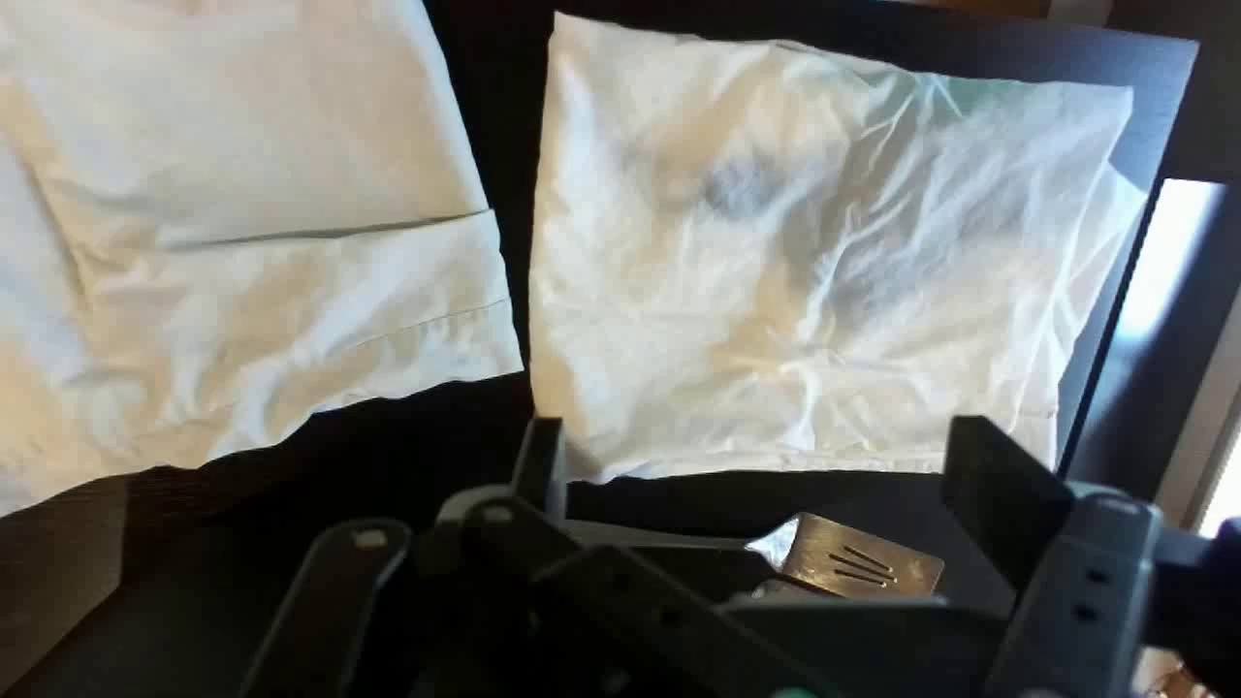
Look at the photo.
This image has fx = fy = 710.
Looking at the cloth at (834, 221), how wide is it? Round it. 24 centimetres
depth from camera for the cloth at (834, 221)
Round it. 40 centimetres
